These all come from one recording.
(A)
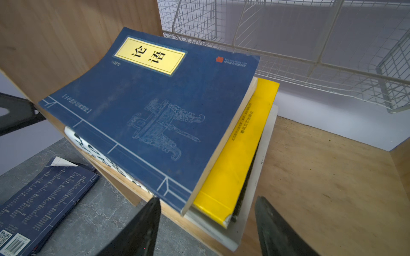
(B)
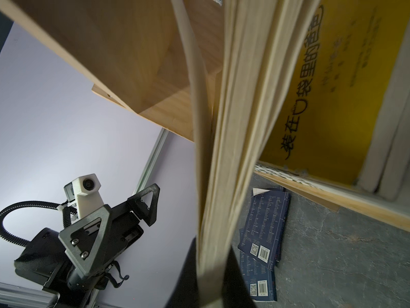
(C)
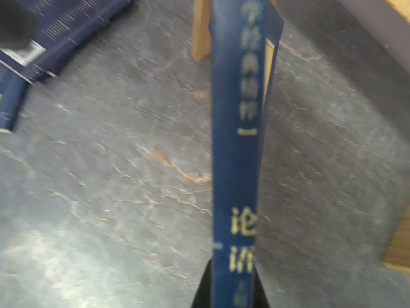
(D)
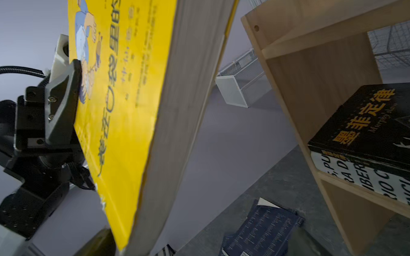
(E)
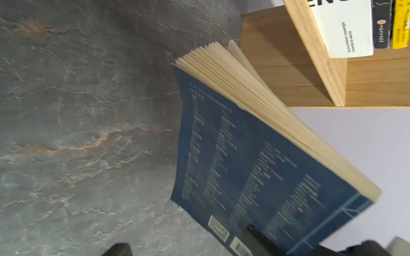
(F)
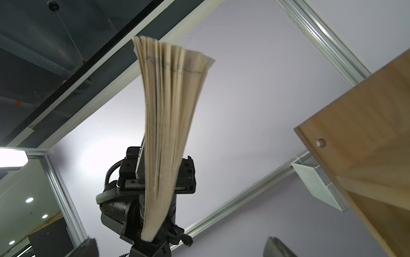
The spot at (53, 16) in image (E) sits 24.5 cm from the camera.
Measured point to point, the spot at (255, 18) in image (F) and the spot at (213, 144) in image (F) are 41.6 cm apart.
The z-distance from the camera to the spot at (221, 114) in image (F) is 66.0 cm.
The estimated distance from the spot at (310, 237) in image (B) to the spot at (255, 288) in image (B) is 20.4 cm.
